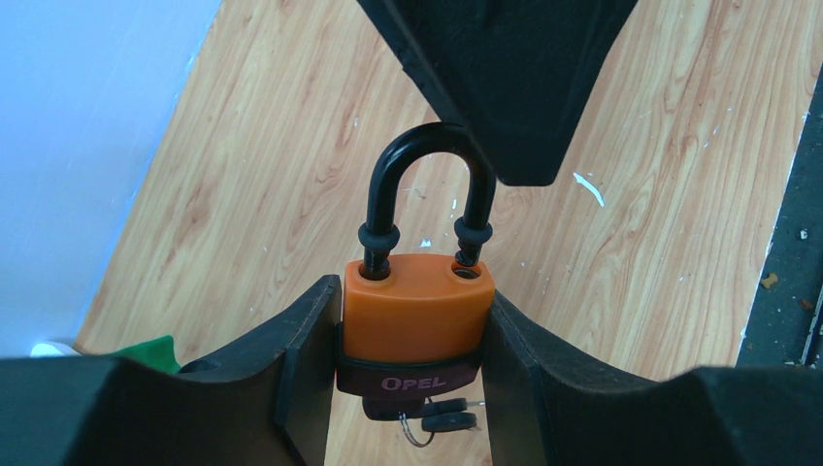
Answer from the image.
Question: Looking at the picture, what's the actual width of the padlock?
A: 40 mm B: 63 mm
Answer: A

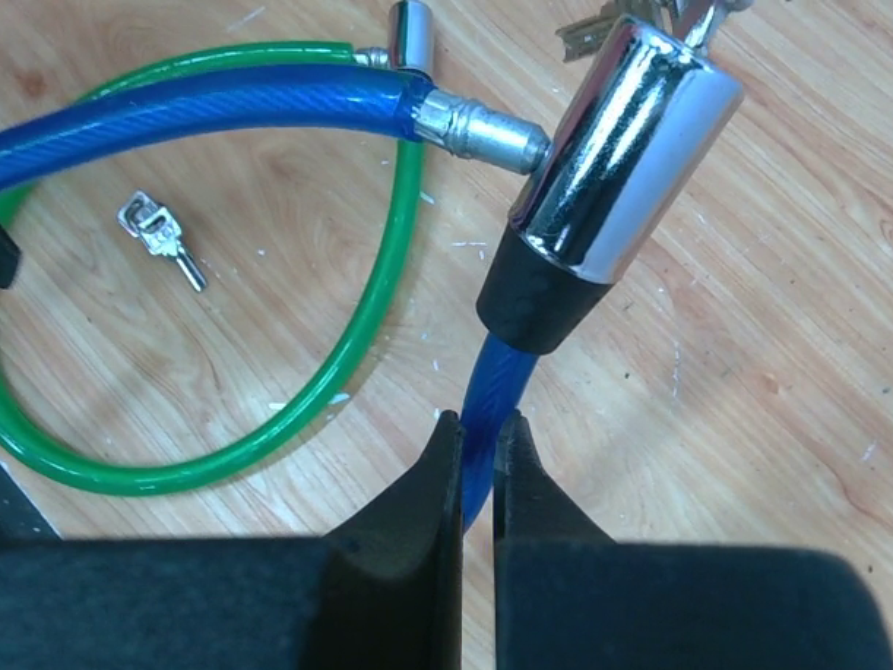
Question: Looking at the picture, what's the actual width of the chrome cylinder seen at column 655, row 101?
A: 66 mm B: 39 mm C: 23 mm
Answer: C

